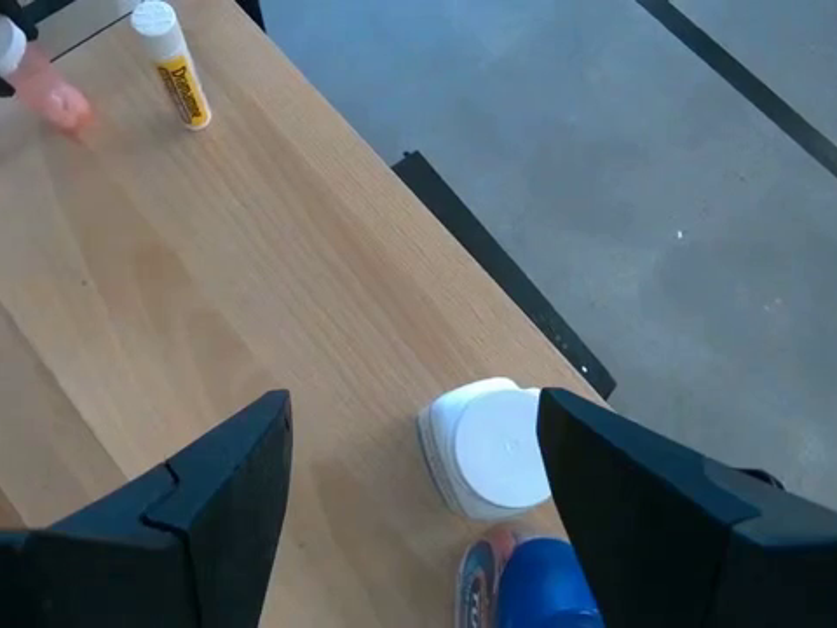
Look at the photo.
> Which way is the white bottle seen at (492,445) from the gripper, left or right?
right
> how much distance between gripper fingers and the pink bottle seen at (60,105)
roughly 11.0 inches
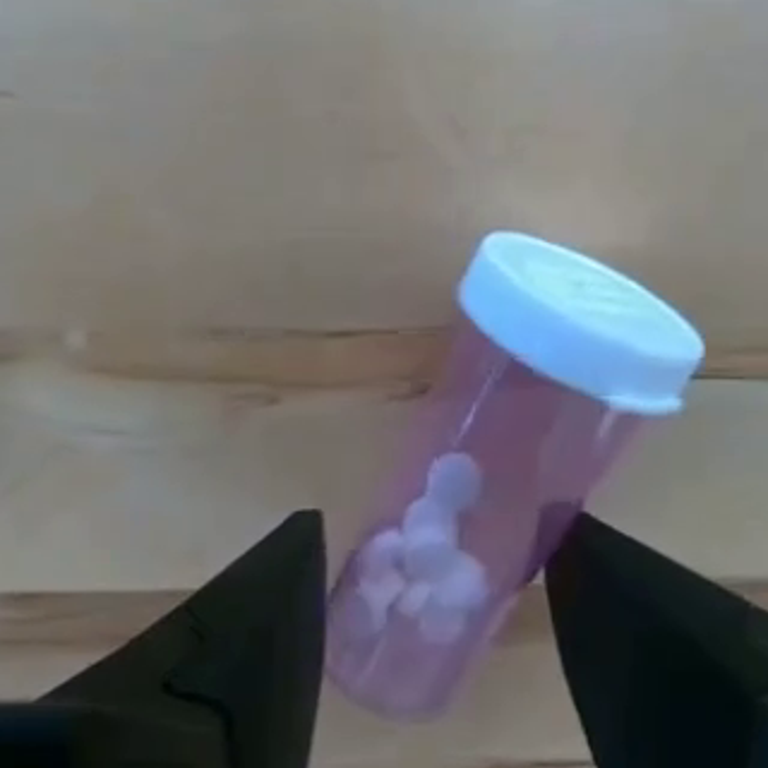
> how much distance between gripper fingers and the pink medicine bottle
roughly 0.6 inches
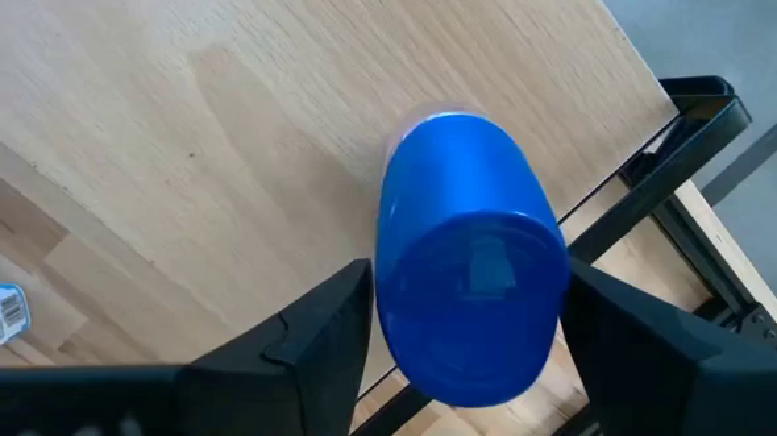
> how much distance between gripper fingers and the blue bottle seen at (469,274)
roughly 1.1 inches
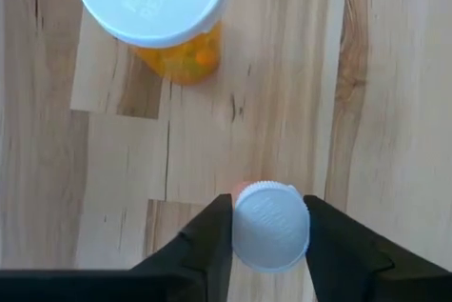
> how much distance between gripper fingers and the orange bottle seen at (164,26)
roughly 2.7 inches
